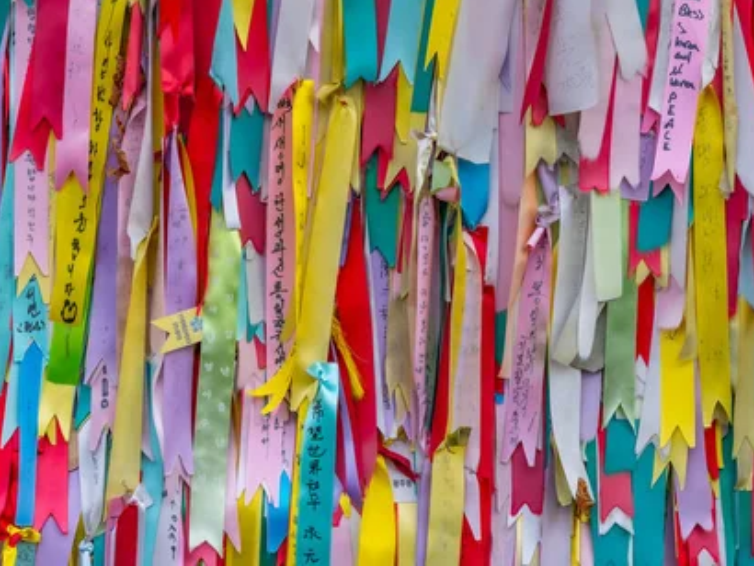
Input: Distance of point (541,186) from camera < 3m? Return a boolean.
Output: True
Input: Has the green ribbon at (216,388) got more than 4m of space between it and the camera? Return a boolean.
Output: False
Input: what depth is the yellow ribbon at (710,263) at
Measure in metres.
Output: 1.65m.
Input: For this image, determine the depth of point (628,92). Measure in metres.
Output: 1.64m.
Input: From the camera, how far is point (486,250)? Measure in metres.
Output: 1.64m.
Input: Checking: how far is point (727,256) from my camera right now? Measure in metres.
Output: 1.66m.
Input: Find the distance between the green ribbon at (216,388) and the yellow ribbon at (710,263). Measure in metres.
Output: 0.47m.
Input: What is the distance between point (541,186) and point (628,92), measured point to point? Measure in metres.
Output: 0.12m.
